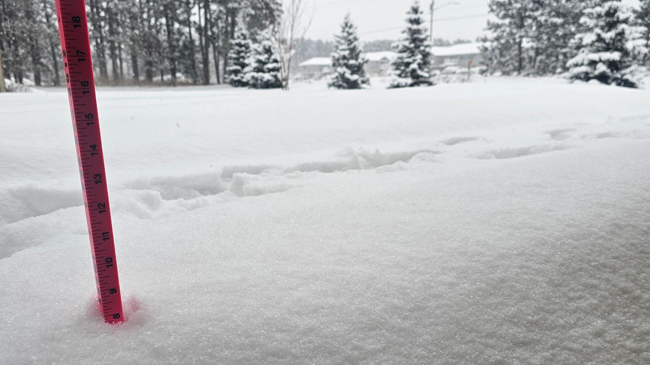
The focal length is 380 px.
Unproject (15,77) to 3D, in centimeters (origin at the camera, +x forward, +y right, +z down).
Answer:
(1433, -1177, -398)

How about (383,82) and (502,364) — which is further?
(383,82)

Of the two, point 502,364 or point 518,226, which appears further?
point 518,226

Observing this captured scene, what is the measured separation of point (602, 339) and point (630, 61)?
1815cm

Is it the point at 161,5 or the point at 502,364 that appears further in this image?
the point at 161,5

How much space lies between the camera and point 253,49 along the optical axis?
19797 millimetres

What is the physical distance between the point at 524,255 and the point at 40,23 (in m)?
18.3

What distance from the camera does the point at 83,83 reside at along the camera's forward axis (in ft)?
3.05

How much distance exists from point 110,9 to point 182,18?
4.70m

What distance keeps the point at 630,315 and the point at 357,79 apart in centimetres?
1817

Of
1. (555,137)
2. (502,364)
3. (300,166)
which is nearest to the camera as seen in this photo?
(502,364)

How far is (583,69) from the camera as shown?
576 inches

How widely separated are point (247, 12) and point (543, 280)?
2391 centimetres

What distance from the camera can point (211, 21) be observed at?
894 inches

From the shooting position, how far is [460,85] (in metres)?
7.81

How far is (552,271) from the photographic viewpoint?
129 cm

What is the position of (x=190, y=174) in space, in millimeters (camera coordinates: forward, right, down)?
(2592, -928, -57)

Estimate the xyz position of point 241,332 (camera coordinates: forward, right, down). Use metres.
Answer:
(1.04, -0.23, 0.41)

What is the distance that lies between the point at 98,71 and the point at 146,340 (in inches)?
823

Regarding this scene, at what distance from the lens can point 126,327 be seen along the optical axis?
106 cm

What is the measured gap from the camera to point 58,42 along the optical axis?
50.1ft

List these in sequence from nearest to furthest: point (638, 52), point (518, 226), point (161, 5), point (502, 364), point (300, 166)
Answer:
point (502, 364) → point (518, 226) → point (300, 166) → point (638, 52) → point (161, 5)

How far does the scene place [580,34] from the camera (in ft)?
50.5
